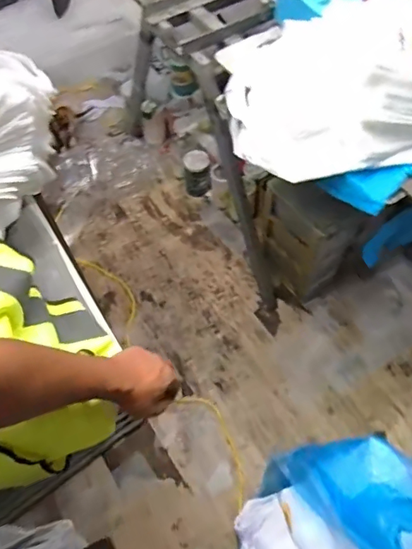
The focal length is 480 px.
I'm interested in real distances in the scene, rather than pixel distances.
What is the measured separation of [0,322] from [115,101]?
1.705 metres

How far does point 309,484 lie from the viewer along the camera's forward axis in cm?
124.9

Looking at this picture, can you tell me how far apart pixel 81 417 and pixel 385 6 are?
99.0 cm

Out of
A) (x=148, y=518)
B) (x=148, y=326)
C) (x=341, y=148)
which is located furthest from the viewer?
(x=148, y=326)

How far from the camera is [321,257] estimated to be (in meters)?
1.484

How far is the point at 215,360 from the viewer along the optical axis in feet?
5.159

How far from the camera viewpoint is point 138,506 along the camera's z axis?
1.389m

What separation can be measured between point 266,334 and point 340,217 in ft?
1.673

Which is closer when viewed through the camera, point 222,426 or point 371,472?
point 371,472

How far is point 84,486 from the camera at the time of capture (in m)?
1.382

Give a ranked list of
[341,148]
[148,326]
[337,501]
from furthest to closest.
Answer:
1. [148,326]
2. [337,501]
3. [341,148]

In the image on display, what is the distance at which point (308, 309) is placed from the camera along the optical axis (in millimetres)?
1650

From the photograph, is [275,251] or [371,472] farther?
[275,251]

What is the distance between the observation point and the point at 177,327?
163.6 centimetres

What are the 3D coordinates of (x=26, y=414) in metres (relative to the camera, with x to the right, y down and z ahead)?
(-0.187, 0.143, 0.531)

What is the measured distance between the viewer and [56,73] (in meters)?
2.554

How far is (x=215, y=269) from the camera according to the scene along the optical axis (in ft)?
5.733

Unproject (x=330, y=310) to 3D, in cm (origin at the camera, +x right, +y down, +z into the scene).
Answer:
(42.4, 11.5, 164.0)

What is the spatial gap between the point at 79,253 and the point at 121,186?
0.311 m

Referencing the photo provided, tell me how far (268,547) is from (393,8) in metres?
1.324

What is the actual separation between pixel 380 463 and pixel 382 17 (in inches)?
41.42

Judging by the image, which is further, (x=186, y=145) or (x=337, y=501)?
(x=186, y=145)

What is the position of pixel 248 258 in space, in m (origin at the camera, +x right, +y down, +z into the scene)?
(0.154, -0.064, 1.745)
